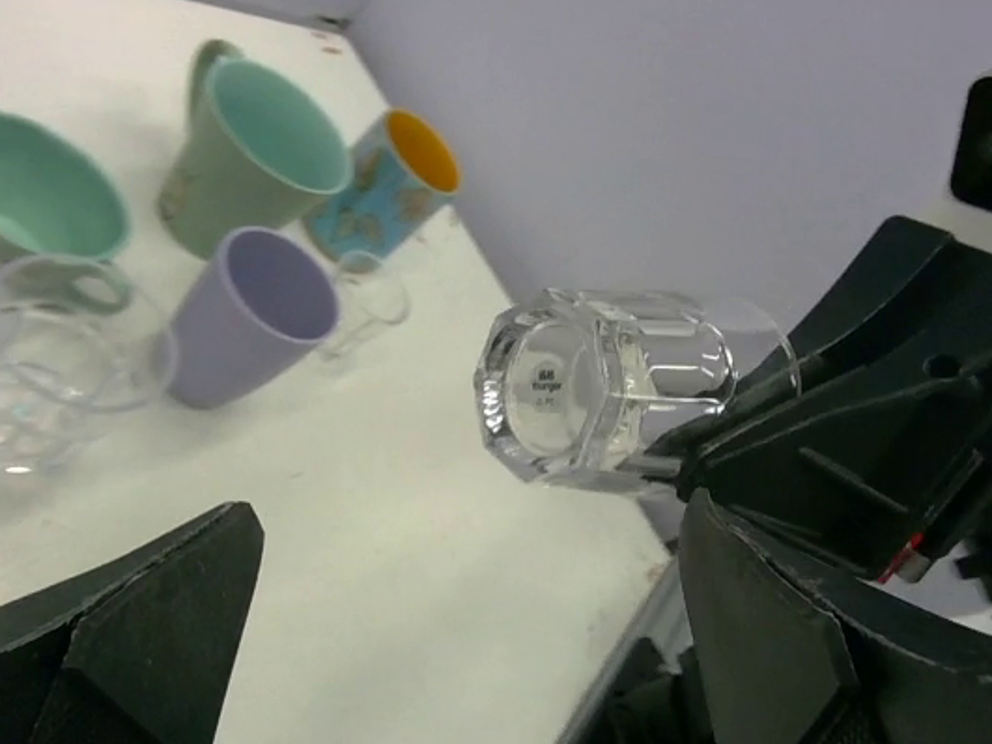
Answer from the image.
If paint floods the photo upward from the bottom, does the mint-green mug at (258, 111) stay clear of it longer than the lavender cup?
[1] no [2] yes
[2] yes
To get the lavender cup out of the picture by the longest sideways route, do I slide it left or right?
[1] right [2] left
[1] right
Would pulling the lavender cup to the right bring it closer to the centre of the photo?
[1] no [2] yes
[2] yes
